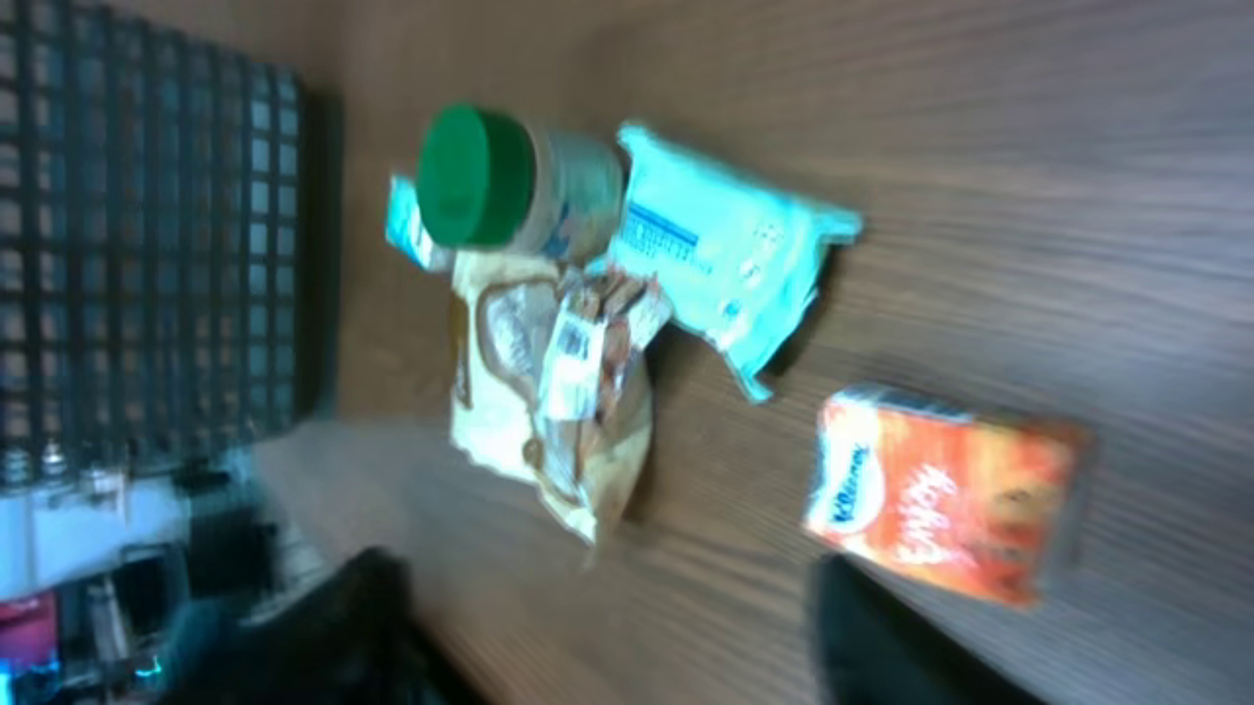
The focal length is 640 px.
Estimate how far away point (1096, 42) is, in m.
0.185
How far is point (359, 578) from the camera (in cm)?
8.0
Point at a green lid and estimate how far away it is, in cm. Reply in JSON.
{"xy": [477, 163], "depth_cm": 27.3}
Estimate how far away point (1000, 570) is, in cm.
17.7
